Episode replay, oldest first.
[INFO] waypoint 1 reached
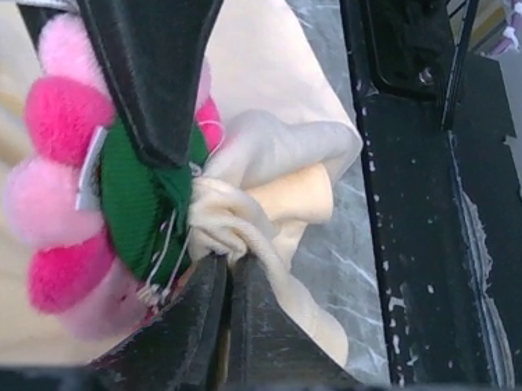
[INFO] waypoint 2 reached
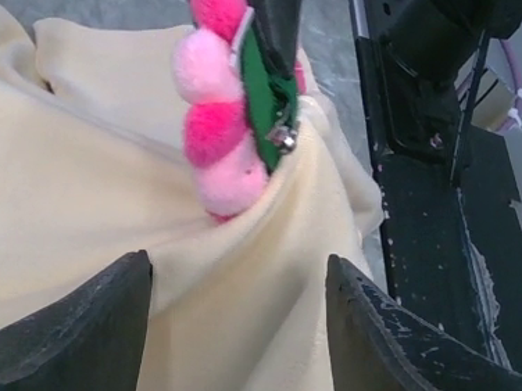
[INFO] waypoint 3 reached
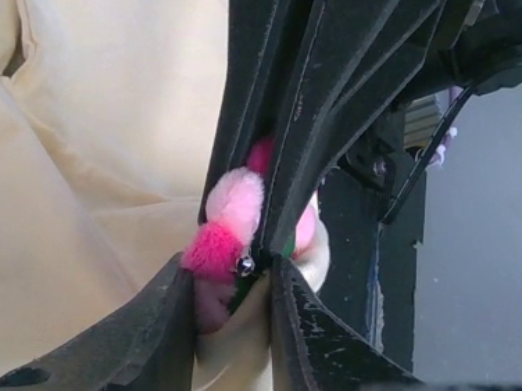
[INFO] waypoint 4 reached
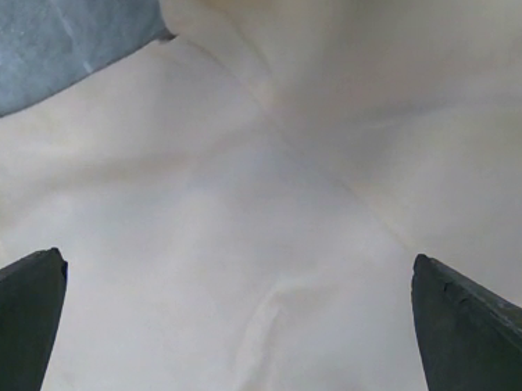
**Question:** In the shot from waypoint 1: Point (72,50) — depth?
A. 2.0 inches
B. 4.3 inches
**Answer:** B. 4.3 inches

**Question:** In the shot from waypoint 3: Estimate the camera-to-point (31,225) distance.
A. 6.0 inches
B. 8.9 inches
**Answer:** B. 8.9 inches

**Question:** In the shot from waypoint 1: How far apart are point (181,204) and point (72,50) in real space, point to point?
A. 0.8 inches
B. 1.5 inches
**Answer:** B. 1.5 inches

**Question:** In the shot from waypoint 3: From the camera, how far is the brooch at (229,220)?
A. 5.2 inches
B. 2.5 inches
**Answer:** A. 5.2 inches

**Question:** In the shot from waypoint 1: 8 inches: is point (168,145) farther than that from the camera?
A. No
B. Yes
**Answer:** A. No

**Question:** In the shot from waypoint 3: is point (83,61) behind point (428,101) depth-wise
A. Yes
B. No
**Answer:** B. No

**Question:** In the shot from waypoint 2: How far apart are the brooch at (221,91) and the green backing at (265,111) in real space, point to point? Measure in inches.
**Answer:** 0.6 inches.

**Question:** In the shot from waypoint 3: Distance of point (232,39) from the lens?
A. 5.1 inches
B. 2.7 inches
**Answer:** A. 5.1 inches

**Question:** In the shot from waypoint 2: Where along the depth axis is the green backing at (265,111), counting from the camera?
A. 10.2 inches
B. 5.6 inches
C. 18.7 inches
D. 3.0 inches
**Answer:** B. 5.6 inches

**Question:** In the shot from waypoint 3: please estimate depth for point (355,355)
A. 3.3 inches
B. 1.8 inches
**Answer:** A. 3.3 inches

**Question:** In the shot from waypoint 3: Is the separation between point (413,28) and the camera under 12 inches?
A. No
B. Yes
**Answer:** B. Yes

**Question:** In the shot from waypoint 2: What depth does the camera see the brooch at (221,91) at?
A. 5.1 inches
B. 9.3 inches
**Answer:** A. 5.1 inches

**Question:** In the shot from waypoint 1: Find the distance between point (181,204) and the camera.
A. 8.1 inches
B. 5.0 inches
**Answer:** B. 5.0 inches

